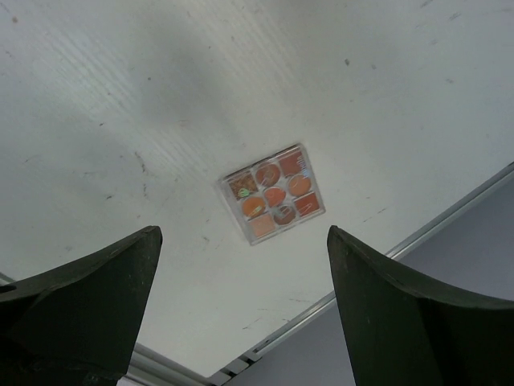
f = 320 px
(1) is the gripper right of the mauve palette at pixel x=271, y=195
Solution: No
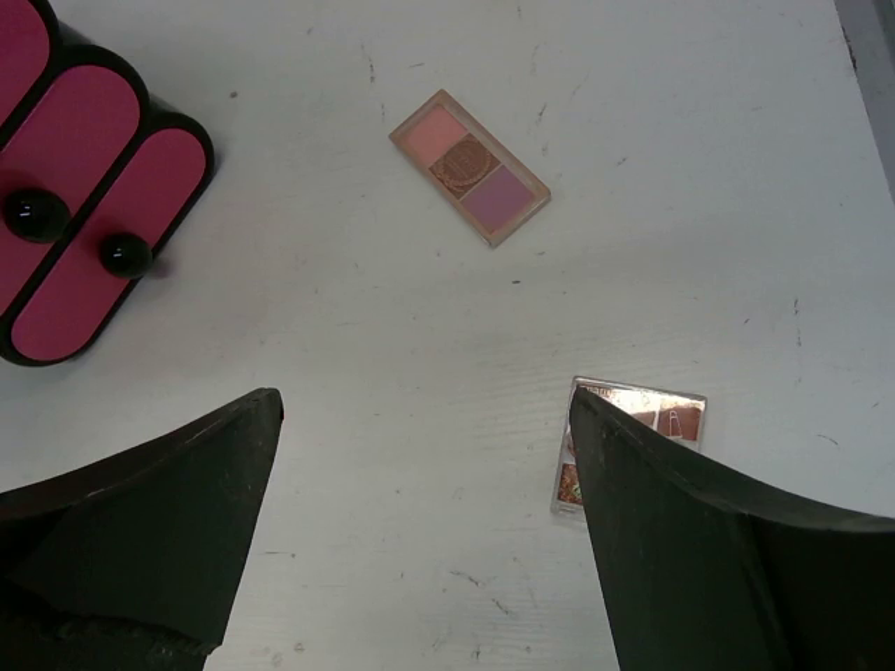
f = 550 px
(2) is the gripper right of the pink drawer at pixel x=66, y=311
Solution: Yes
